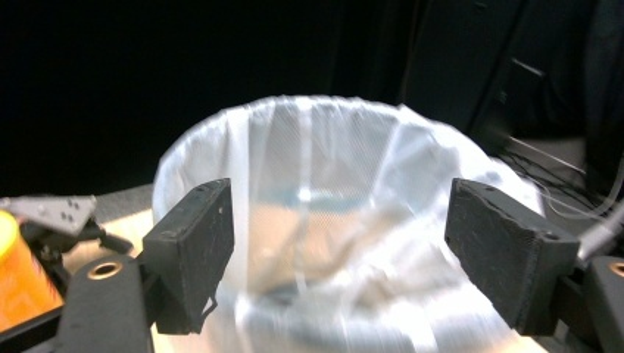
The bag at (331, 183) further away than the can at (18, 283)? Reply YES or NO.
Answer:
YES.
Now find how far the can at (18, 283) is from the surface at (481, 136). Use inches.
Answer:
They're about 72.5 in apart.
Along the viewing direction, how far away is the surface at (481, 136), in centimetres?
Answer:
Close to 167.3 cm.
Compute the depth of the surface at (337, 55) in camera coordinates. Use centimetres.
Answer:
That's 134.5 cm.
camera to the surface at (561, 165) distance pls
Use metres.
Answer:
Its depth is about 1.952 m.
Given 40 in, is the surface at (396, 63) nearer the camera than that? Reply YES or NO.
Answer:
NO.
